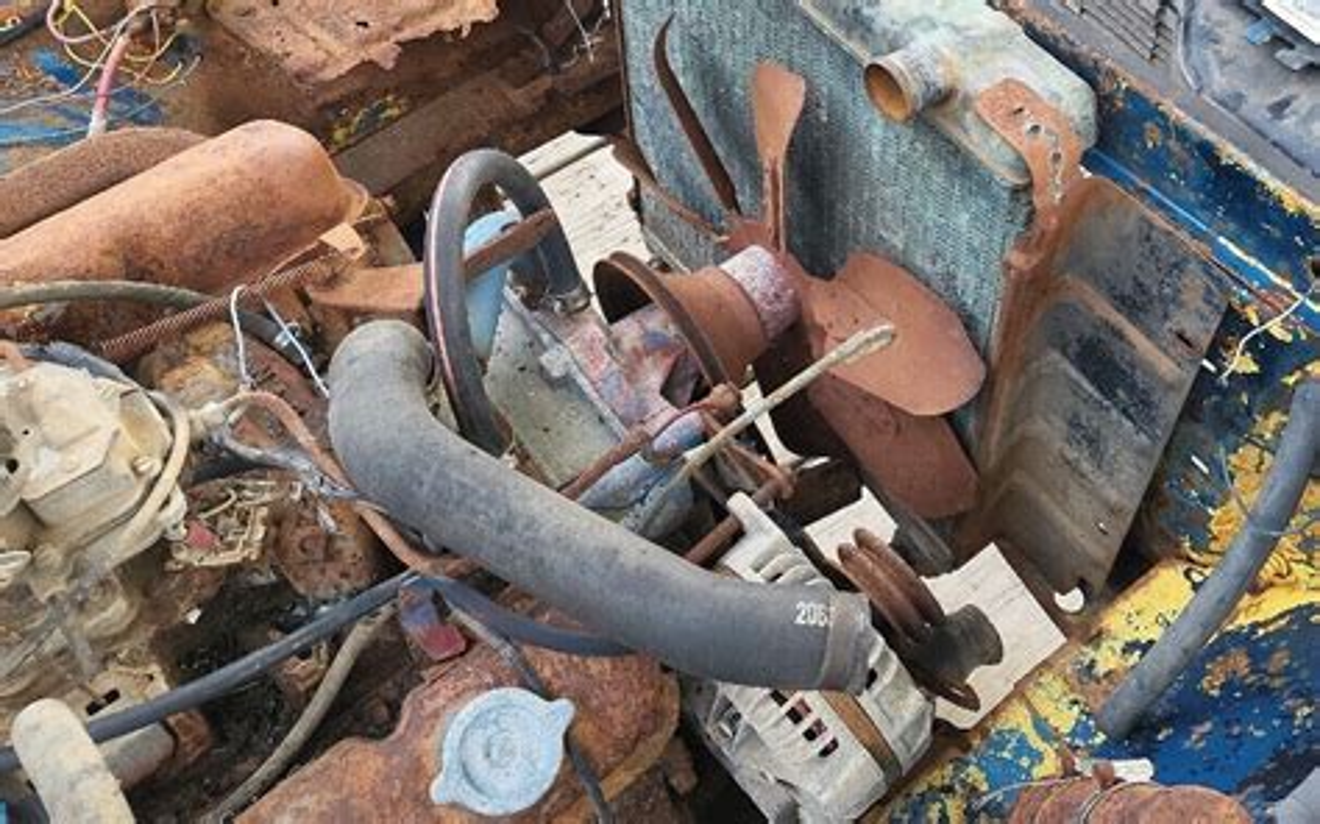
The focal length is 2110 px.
distance from the black radiator hose at 575,538 to the rusty fan blade at 692,123 is roughly 487 mm
In camera coordinates, the black radiator hose at 575,538 has a depth of 1035 mm.
The z-distance from the camera to the rusty fan blade at 692,123 is 1443 mm.
